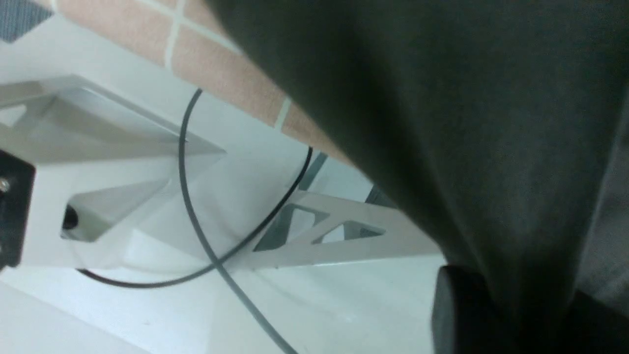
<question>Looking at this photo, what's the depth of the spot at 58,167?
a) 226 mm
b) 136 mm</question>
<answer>a</answer>
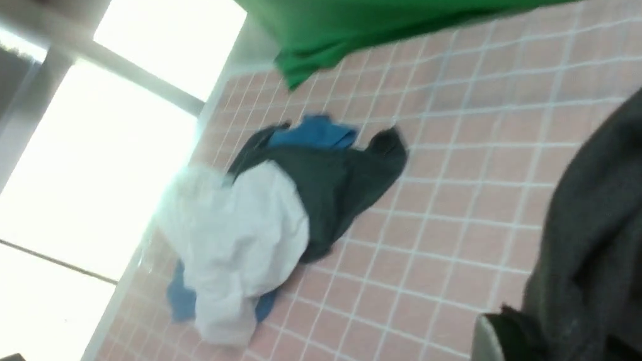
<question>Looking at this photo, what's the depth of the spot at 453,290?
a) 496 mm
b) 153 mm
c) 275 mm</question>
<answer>a</answer>
